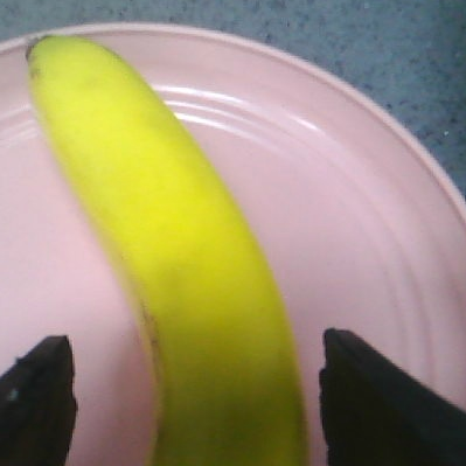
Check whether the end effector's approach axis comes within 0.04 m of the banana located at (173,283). Yep.
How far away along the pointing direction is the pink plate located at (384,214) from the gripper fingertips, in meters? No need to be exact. 0.08 m.
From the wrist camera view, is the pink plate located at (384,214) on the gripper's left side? Nope.
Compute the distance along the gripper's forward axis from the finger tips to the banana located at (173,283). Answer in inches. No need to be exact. 1 in.
